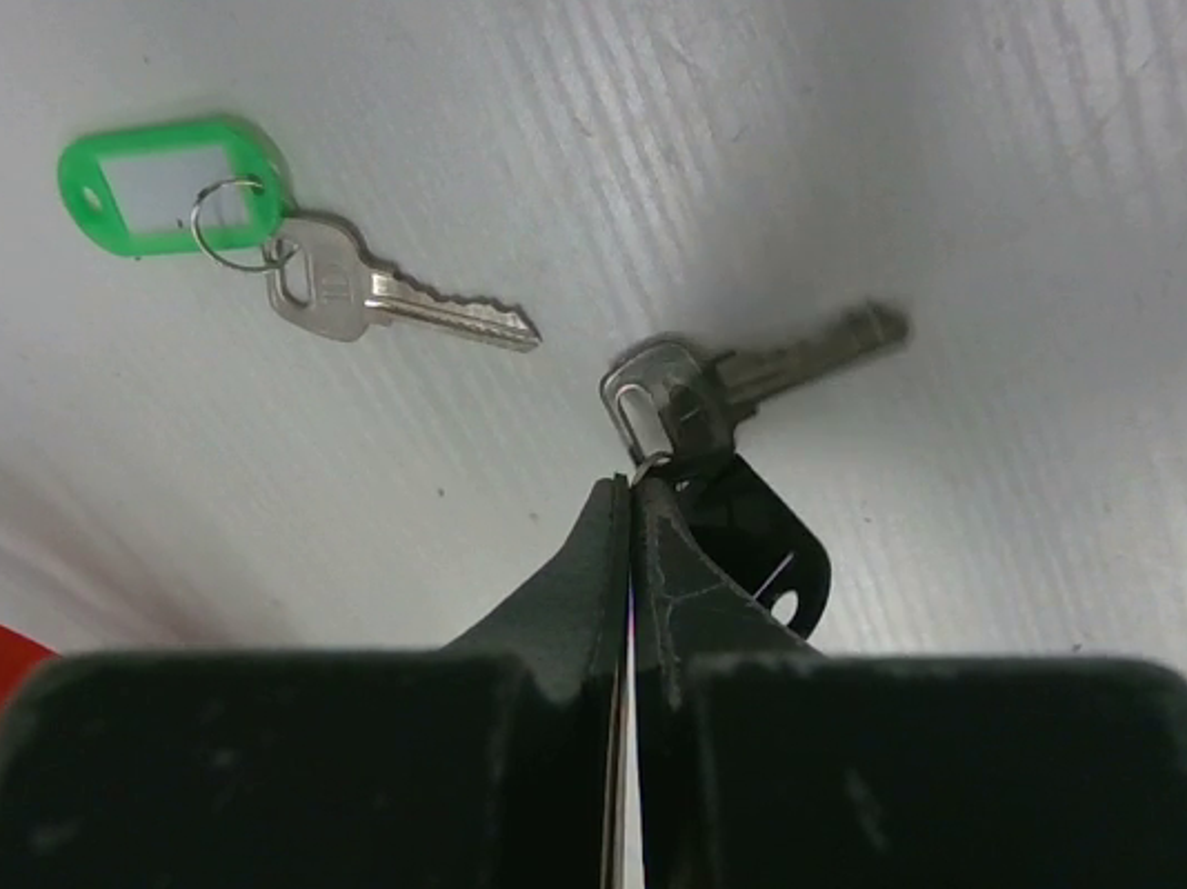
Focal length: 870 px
Project the centers of the green-tagged key at x=134, y=183 and the small silver metal key at x=692, y=394 onto the image's horizontal axis. Which end of the resulting interval, right or left, comes from the green-tagged key at x=134, y=183?
Left.
Which way should the green-tagged key at x=134, y=183 slide to get farther from the centre of the photo, right or left?
Left.
Rotate this image 180 degrees: would the green-tagged key at x=134, y=183 then appear higher than the small silver metal key at x=692, y=394?
No.
If the photo is trimmed a little at a time from the top, which of the small silver metal key at x=692, y=394 or the green-tagged key at x=134, y=183 gets cut off first?
The green-tagged key.
